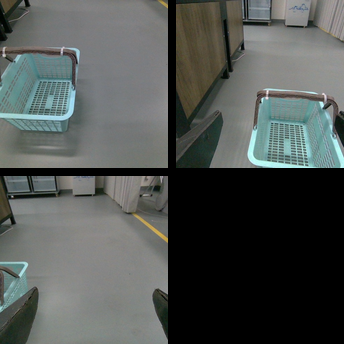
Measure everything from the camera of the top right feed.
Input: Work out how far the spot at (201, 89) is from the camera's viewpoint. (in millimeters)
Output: ~746 millimeters
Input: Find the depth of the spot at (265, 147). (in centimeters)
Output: ~63 centimeters
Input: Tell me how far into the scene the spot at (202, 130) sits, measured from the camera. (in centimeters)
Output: ~8 centimeters
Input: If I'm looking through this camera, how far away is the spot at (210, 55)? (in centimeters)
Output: ~85 centimeters
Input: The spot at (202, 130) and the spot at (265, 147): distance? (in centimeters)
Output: ~62 centimeters
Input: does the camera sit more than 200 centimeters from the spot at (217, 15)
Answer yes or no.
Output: no
